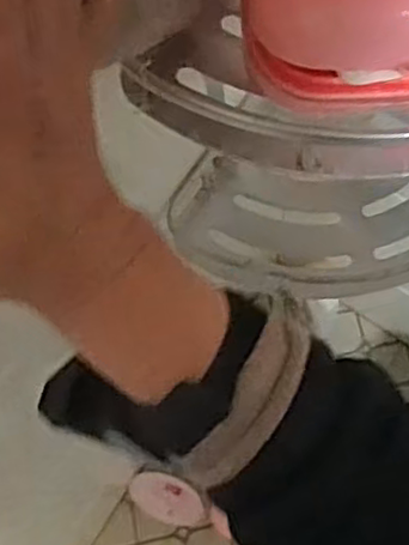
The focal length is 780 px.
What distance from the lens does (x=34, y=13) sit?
234mm

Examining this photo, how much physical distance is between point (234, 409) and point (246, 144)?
11.9 centimetres

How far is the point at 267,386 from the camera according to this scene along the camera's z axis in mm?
308

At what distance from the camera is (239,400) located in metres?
0.30

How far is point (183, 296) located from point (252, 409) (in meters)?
0.05

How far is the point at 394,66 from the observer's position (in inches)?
12.38

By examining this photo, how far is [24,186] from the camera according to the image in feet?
0.84

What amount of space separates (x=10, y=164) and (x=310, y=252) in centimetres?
40.0

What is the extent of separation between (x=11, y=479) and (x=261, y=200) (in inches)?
32.58

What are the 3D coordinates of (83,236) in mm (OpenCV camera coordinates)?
(-42, -13, 279)

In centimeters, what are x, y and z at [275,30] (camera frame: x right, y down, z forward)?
(3.0, -10.2, 32.0)

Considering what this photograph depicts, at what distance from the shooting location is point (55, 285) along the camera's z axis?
283 mm

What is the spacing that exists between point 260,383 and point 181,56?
16.5cm

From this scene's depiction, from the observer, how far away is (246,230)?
0.63m

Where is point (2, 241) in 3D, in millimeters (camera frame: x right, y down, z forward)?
(-65, -11, 263)

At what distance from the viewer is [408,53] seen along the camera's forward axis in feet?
1.01

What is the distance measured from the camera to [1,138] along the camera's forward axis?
0.807 ft
